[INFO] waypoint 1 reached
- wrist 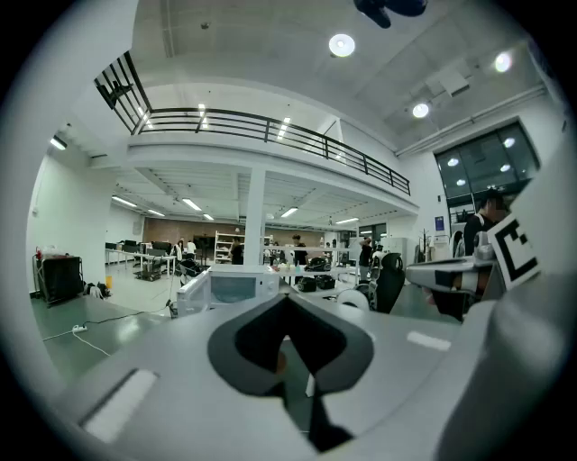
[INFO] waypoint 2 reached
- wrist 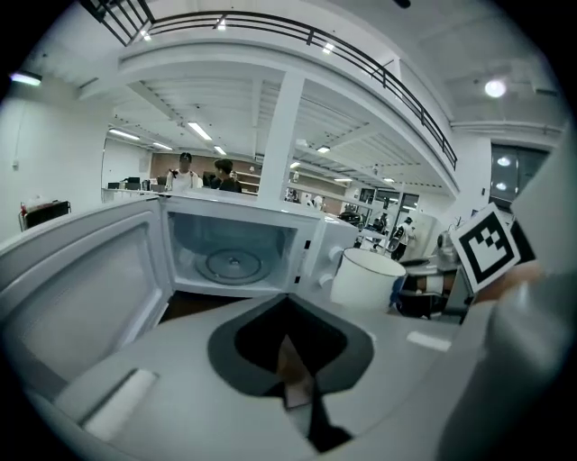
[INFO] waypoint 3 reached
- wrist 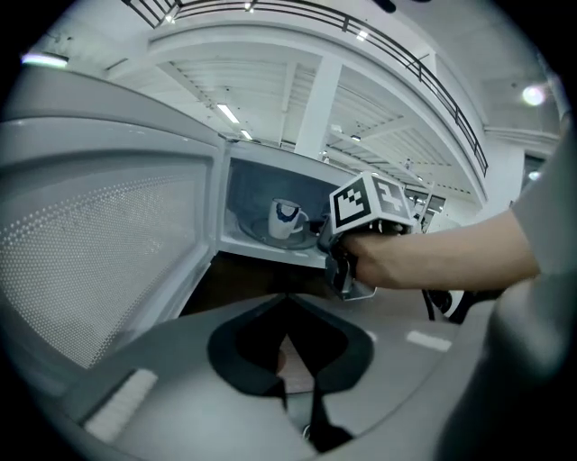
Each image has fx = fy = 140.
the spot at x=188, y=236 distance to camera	0.2 m.
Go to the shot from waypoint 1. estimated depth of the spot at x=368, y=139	3.4 m.
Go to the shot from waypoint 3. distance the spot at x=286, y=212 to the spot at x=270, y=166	0.1 m.
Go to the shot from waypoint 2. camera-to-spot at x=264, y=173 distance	1.2 m.
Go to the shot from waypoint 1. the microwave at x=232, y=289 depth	0.9 m.
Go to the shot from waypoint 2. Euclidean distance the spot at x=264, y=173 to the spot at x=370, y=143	2.7 m.
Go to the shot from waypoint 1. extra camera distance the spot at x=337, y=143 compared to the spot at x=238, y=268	1.9 m.
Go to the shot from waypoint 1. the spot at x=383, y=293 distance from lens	1.0 m.
